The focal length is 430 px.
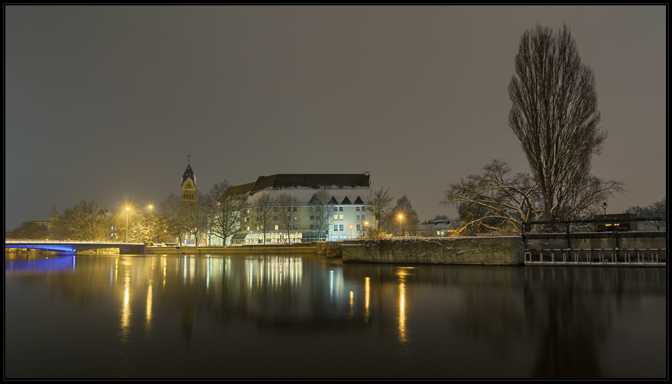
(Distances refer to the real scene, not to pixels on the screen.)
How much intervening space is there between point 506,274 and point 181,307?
14838 millimetres

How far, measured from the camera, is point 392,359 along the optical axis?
6.75 metres

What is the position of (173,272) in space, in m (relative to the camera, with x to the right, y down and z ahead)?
(-9.55, 4.77, 25.53)

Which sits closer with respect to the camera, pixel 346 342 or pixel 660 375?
pixel 660 375

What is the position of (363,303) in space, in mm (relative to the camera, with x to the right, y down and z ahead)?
(786, 3153, 12227)

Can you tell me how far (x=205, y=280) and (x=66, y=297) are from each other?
593cm

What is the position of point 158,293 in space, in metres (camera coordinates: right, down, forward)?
(-6.23, 3.56, 15.27)

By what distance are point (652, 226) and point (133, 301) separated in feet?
232

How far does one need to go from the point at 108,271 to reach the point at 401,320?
2440cm

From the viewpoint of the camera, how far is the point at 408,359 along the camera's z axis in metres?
6.73

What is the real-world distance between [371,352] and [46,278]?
76.3 ft

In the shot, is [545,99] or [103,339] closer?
[103,339]

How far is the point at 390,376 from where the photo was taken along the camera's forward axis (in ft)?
19.7

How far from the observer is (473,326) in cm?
899

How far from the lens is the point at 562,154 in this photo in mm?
30094

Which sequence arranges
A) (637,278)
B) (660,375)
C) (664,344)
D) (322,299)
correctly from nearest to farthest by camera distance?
1. (660,375)
2. (664,344)
3. (322,299)
4. (637,278)

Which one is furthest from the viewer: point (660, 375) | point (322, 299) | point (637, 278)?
point (637, 278)

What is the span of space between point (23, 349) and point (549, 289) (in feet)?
47.2

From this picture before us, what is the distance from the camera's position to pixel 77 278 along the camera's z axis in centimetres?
2295

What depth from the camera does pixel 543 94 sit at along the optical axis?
31.8 metres

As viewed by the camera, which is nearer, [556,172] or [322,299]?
[322,299]

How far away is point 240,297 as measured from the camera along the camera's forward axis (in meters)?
13.9

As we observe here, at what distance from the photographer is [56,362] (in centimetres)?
691
